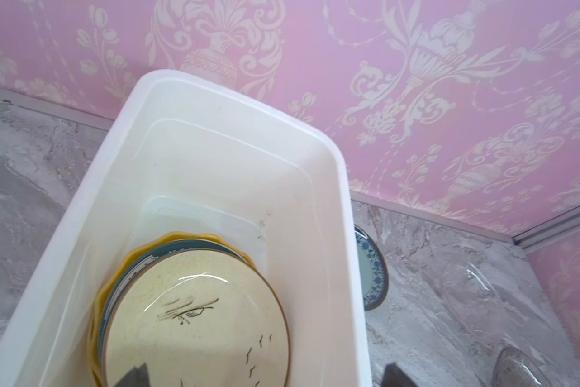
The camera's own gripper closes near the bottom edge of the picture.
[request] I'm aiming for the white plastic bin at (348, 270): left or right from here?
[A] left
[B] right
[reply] [B] right
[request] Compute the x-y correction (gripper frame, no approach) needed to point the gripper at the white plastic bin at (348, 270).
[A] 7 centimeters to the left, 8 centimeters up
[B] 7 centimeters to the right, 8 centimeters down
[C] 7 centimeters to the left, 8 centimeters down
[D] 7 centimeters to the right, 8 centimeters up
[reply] [B] 7 centimeters to the right, 8 centimeters down
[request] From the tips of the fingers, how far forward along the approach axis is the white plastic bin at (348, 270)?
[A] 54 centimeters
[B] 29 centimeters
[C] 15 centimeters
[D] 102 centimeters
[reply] [C] 15 centimeters
